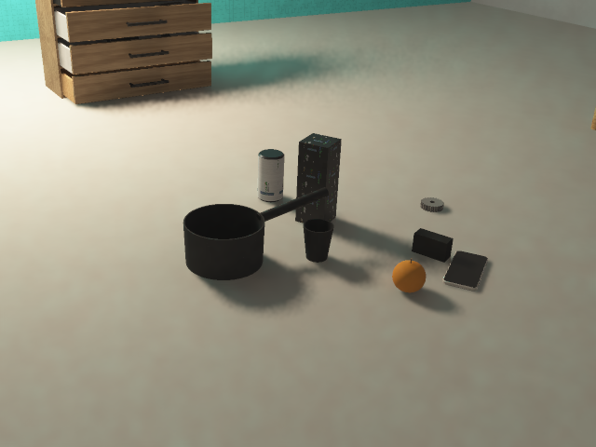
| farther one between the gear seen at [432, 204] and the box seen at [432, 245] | The gear. |
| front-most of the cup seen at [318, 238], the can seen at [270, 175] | The cup. |
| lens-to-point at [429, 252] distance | 5 feet. |
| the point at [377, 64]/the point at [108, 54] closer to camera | The point at [108, 54]. |
